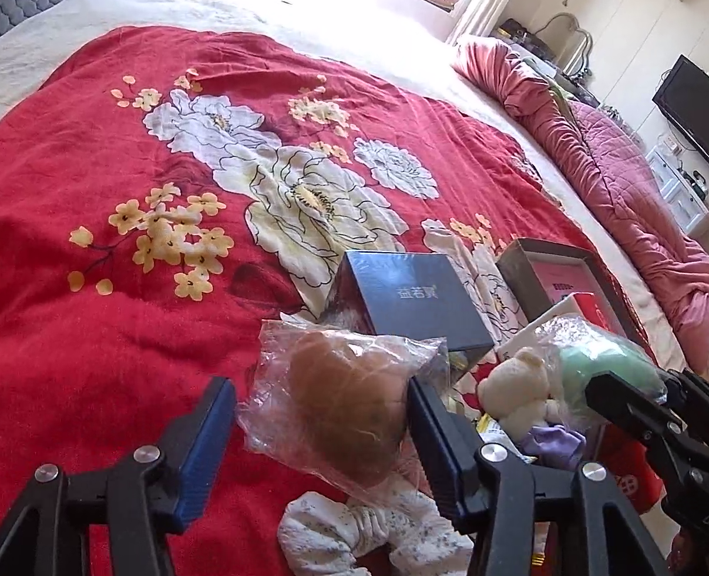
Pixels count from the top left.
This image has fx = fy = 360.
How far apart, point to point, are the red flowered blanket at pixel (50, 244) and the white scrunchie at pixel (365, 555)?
around 25.4 centimetres
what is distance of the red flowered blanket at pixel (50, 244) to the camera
around 16.4 centimetres
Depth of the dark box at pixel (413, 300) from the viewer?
around 19.7 centimetres
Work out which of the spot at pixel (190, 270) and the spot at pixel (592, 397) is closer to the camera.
the spot at pixel (592, 397)
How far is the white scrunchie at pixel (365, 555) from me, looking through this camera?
around 14.4 centimetres
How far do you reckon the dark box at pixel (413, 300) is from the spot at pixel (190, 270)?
around 13.9 centimetres
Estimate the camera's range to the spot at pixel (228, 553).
around 13.1 centimetres
